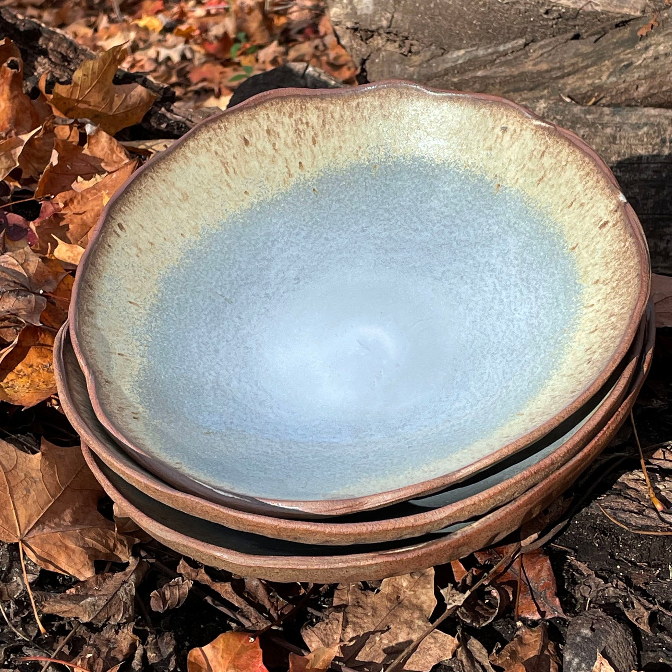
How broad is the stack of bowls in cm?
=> Around 21.9 cm
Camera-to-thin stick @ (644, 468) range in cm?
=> Around 45.0 cm
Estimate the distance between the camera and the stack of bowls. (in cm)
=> Around 44.1 cm
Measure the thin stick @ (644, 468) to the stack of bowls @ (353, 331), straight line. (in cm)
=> Around 12.6 cm
